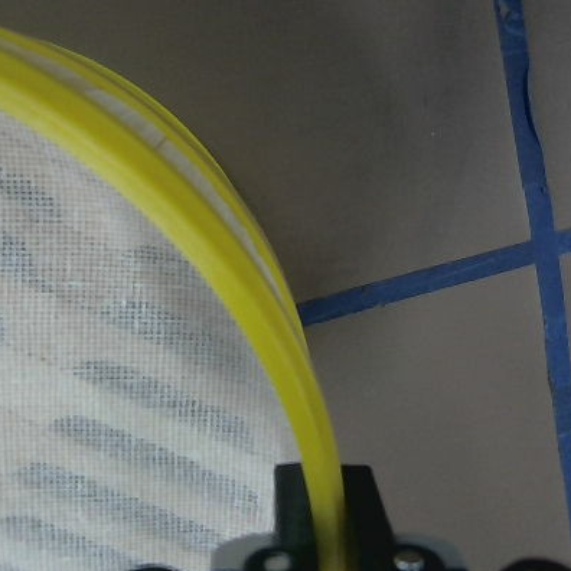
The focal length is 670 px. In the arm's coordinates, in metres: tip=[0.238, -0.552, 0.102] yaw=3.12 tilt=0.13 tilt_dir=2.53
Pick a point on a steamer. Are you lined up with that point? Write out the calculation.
Steamer: pixel (241, 258)
Going straight down, the gripper lands at: (273, 362)
Error right in the image ≈ -0.019 m
Error up in the image ≈ 0.066 m
Image right, in the arm's axes = (cos(yaw), sin(yaw)) = (cos(3.12), sin(3.12)) = (-1.000, 0.022)
Image up, in the arm's axes = (-sin(yaw), cos(yaw)) = (-0.022, -1.000)
Move = error right · image right + error up · image up = -0.019 · (-1.000, 0.022) + 0.066 · (-0.022, -1.000) = (0.018, -0.066) m
New position = tip + move = (0.238, -0.552) + (0.018, -0.066) = (0.256, -0.618) m
Length of the move = √(0.018² + (-0.066)²) = 0.068 m
Lined up (within 0.02 m)? 0.068 ≥ 0.02, so no
